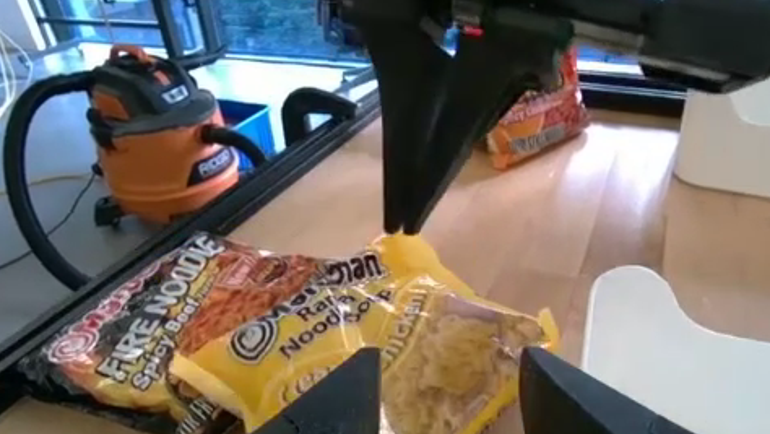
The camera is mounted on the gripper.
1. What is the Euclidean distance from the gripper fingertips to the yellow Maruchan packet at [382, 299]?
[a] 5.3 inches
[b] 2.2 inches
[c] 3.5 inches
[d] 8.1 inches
a
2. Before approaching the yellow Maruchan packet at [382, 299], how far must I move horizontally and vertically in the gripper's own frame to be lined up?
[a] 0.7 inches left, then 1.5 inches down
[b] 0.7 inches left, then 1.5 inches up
a
